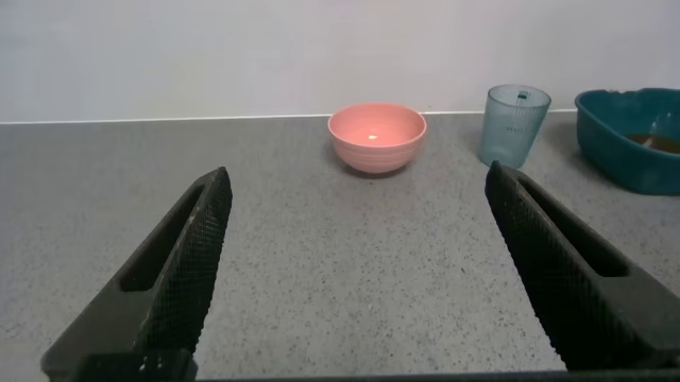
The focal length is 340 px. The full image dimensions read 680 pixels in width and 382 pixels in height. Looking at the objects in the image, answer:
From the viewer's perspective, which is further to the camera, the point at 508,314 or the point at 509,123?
the point at 509,123

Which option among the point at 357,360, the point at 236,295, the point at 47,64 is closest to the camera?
the point at 357,360

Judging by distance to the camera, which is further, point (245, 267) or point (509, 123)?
point (509, 123)

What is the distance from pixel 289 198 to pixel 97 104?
1.744ft

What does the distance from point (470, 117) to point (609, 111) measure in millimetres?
220

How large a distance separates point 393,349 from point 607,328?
275 millimetres

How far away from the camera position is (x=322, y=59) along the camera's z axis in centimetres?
65.1

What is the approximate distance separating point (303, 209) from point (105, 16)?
533 mm

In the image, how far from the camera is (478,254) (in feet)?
1.32

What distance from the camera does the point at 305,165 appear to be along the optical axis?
566 millimetres

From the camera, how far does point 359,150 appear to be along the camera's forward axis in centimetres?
47.7

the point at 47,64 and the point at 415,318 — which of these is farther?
the point at 47,64

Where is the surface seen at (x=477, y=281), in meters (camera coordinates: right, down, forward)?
(0.156, 0.100, 0.370)

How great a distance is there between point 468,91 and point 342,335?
21.40 inches

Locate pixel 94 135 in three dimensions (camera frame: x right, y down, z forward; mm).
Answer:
(-483, -110, 687)

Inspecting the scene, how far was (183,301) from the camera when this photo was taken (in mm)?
82

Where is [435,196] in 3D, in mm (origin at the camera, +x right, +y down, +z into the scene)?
(145, 10, 489)

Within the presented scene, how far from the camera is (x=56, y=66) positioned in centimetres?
68.1

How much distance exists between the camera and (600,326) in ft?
0.23

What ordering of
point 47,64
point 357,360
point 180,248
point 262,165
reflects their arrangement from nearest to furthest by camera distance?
point 180,248
point 357,360
point 262,165
point 47,64

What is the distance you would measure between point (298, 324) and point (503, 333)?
19.7 centimetres

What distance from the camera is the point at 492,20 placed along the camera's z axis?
0.60 m

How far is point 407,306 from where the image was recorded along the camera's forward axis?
35.1 centimetres
